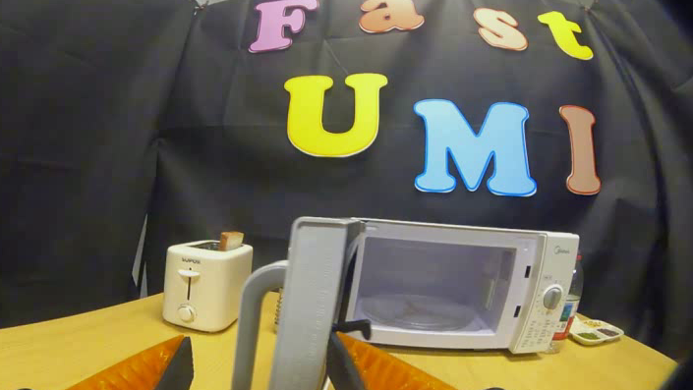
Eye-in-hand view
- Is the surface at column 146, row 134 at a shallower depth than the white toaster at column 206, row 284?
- No.
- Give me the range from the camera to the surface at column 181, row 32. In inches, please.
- Around 38.8 inches.
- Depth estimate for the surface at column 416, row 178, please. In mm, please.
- Around 827 millimetres.
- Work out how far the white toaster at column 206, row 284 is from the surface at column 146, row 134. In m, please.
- Around 0.710 metres.
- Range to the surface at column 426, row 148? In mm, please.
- Around 834 millimetres.
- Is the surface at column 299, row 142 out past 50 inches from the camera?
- No.
